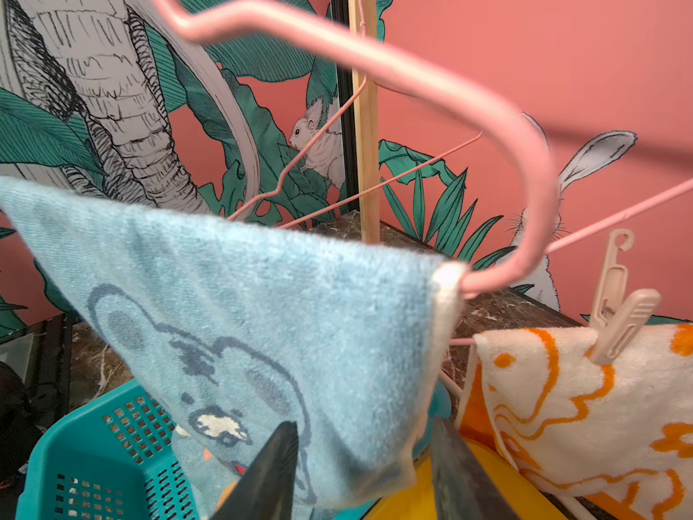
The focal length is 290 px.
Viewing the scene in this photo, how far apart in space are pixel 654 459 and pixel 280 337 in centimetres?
33.2

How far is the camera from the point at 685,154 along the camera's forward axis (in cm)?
34.9

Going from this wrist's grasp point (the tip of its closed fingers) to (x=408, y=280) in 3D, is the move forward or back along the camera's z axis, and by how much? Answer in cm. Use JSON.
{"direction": "back", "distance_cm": 3.5}

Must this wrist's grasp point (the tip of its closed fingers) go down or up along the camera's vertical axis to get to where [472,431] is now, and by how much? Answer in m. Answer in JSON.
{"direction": "down", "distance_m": 0.110}

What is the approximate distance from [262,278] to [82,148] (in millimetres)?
663

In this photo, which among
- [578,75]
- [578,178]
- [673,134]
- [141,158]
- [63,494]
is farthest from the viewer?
[141,158]

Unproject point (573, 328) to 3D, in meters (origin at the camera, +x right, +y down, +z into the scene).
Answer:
(0.144, 0.041, 0.176)

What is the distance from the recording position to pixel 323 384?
0.295ft

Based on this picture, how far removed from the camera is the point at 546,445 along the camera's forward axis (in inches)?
8.74

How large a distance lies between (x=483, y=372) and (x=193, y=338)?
184 millimetres

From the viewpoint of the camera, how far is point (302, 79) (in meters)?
0.717

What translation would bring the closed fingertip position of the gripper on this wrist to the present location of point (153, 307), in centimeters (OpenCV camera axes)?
(-9.1, -3.3, 4.0)

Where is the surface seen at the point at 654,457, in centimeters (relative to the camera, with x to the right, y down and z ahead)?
(25.2, 15.0, 22.2)

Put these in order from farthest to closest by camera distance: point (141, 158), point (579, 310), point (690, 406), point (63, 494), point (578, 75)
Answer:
point (141, 158)
point (579, 310)
point (578, 75)
point (63, 494)
point (690, 406)

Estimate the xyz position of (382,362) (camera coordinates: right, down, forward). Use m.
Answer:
(0.009, 0.023, 0.069)

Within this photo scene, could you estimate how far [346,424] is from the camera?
0.294ft

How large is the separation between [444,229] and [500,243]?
0.141 m

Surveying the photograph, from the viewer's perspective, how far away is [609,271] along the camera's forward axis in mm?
169

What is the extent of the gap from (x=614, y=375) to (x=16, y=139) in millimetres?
804

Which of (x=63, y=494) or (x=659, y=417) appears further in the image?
(x=63, y=494)

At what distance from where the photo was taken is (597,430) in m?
0.201

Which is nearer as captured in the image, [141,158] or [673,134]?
[673,134]

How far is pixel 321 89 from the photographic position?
755 millimetres

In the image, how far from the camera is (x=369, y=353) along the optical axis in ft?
0.229

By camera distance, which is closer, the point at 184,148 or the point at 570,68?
the point at 570,68

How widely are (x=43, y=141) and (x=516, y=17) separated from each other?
0.783 meters

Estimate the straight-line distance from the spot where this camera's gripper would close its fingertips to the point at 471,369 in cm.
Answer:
16.5
